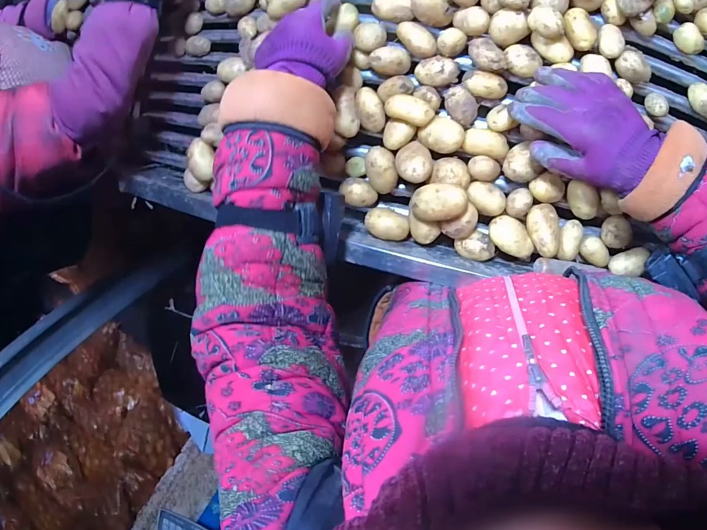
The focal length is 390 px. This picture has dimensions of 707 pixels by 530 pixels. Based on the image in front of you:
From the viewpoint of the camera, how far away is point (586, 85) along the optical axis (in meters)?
0.269

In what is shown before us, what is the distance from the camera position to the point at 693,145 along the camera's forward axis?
0.211m

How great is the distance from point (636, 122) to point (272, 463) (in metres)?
0.390

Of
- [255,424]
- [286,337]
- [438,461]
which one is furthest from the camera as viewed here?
[286,337]

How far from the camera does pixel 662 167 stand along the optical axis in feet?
0.732

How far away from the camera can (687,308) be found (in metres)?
0.185

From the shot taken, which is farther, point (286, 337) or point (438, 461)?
point (286, 337)

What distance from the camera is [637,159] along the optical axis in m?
0.247

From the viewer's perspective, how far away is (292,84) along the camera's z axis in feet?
0.927

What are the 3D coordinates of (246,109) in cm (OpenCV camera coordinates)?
(-9.2, -12.0, 28.8)

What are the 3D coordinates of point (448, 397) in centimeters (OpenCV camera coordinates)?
(5.2, 7.9, 21.5)

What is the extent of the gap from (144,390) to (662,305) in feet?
6.695

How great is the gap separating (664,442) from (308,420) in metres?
0.218

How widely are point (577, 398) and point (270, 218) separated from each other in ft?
0.825

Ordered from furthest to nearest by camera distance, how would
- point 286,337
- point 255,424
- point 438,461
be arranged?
point 286,337, point 255,424, point 438,461

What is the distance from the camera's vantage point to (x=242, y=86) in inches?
11.34

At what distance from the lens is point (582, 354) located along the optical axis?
0.648 feet

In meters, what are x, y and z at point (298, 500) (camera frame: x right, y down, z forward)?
(-0.043, 0.143, 0.207)

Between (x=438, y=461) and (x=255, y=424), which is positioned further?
(x=255, y=424)

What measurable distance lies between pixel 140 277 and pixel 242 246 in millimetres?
853

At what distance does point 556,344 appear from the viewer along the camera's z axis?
0.205m

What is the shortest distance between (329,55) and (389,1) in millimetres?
111
